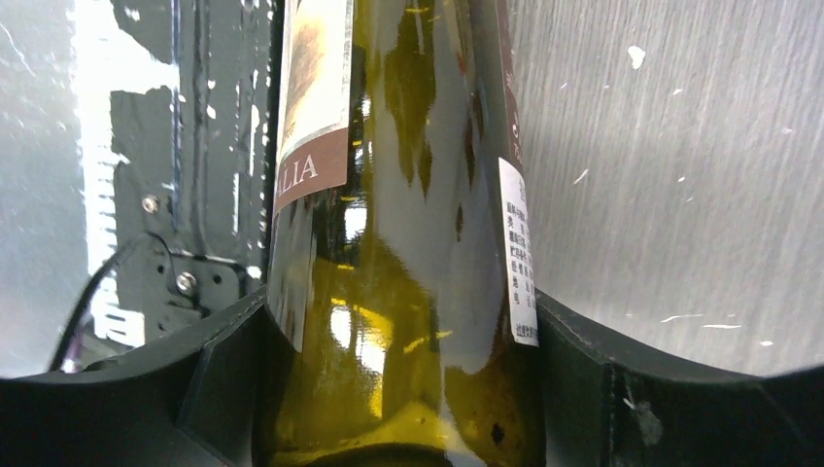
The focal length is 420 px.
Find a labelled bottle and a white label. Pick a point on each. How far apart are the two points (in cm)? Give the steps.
Labelled bottle: at (404, 379), depth ≈ 8.1 cm
White label: at (513, 190), depth ≈ 10.9 cm
Offset across the image ≈ 4.8 cm
Depth offset = 10.9 - 8.1 = 2.8 cm
Straight-line distance = √(offset across the image² + depth offset²) = √(4.8² + 2.8²) = 5.6 cm
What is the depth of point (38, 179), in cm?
28.2
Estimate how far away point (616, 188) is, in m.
0.226
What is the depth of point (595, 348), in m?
0.085
